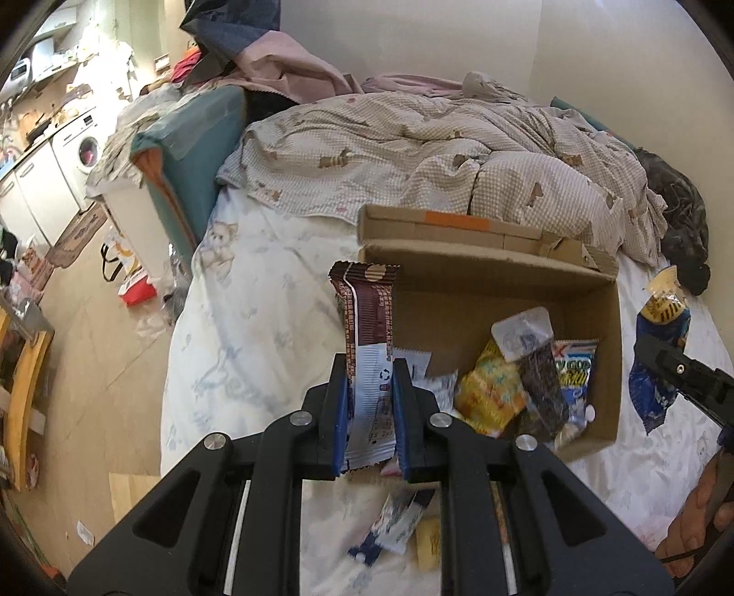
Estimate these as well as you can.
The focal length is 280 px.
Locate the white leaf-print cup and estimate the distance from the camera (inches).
I can't spot any white leaf-print cup.
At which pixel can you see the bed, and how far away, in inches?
<257, 330>, 13.1in
